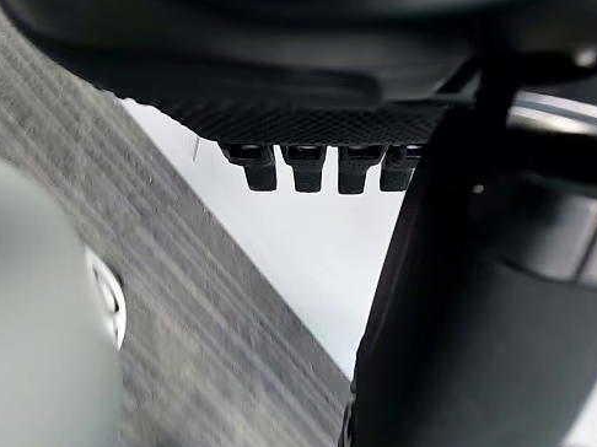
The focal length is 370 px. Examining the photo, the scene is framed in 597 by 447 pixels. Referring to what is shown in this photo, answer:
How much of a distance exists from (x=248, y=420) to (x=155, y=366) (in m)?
0.168

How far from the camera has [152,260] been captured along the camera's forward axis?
0.573 metres

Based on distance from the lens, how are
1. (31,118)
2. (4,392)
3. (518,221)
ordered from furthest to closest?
(31,118) > (4,392) > (518,221)

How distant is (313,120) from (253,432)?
0.612m

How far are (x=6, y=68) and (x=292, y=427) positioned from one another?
26.75 inches

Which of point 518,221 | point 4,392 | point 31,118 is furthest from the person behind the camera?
point 31,118

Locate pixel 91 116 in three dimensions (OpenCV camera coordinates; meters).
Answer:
(-0.303, -0.156, 0.582)

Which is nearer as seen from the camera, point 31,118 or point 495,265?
point 495,265

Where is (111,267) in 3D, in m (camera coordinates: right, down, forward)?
(-0.270, 0.065, 0.553)

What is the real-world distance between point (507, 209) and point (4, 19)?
0.741 meters

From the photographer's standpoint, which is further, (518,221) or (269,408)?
(269,408)

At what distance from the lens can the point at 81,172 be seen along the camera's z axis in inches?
22.22

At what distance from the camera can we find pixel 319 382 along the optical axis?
2.032ft

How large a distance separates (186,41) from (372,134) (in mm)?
40

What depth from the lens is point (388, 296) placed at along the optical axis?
0.163 feet

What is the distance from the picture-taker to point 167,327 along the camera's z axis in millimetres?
560

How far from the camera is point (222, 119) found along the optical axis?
77 millimetres

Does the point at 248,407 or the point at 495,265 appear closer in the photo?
the point at 495,265

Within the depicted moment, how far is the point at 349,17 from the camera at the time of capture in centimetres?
4.2

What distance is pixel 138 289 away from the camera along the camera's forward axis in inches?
21.98

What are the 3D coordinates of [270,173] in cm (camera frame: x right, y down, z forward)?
(-0.9, -1.7, 13.2)

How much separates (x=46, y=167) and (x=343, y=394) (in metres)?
0.582

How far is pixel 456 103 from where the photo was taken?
0.050 m
